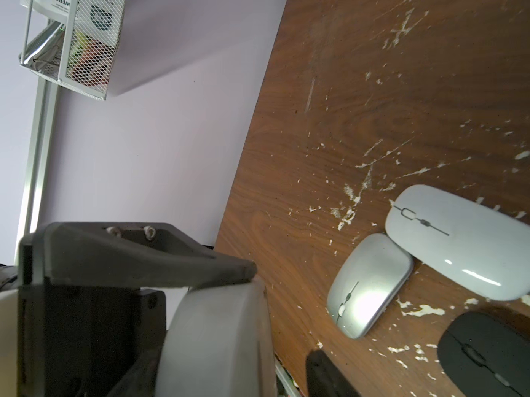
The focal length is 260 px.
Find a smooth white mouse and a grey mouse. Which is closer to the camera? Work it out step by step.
Smooth white mouse: pixel (496, 255), depth ~ 18.2 cm
Grey mouse: pixel (374, 271), depth ~ 25.5 cm
Comparison: 18.2 < 25.5
Closer: smooth white mouse
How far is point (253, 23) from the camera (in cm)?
55.5
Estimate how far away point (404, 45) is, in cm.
28.4
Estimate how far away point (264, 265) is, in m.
0.44
